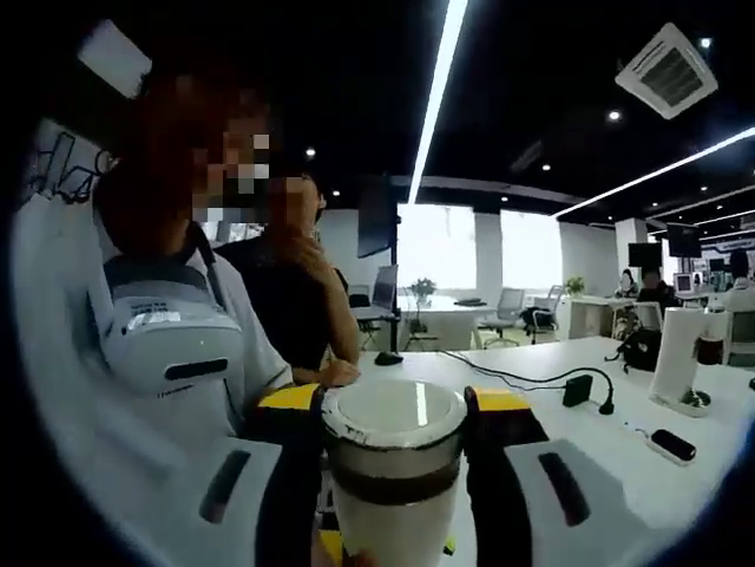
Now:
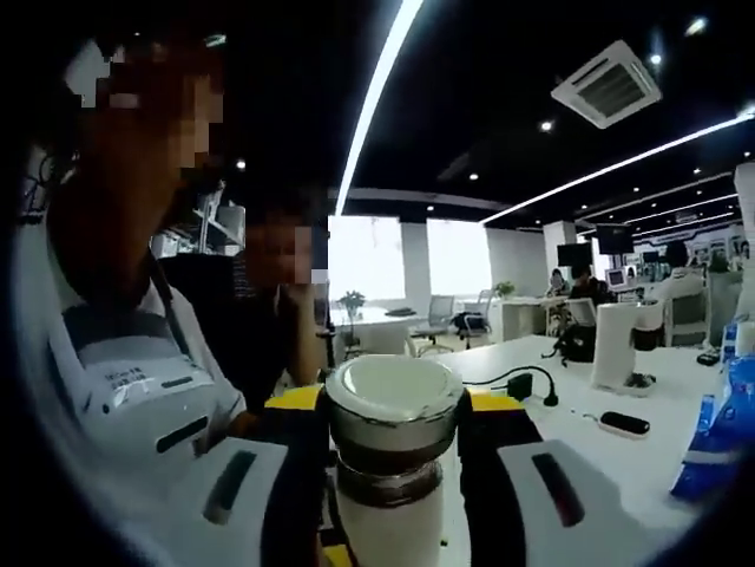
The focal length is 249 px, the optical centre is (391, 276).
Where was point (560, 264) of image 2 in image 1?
[631, 263]
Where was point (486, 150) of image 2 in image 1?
[558, 138]
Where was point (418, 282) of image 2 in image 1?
[489, 274]
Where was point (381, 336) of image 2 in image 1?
[448, 324]
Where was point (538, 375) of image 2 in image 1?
[598, 378]
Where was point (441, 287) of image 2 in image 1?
[512, 280]
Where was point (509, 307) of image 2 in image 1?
[577, 305]
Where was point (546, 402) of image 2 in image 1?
[602, 409]
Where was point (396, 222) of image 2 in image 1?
[470, 212]
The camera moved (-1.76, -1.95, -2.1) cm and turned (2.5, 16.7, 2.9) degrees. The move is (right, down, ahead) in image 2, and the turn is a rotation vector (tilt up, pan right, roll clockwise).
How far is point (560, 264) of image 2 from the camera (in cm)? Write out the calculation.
In image 1: (631, 263)
Lens distortion: too large to triangulate
Depth by eye ≈ 342.9 cm
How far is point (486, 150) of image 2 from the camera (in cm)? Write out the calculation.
In image 1: (558, 138)
Lens distortion: too large to triangulate
Depth by eye ≈ 315.8 cm
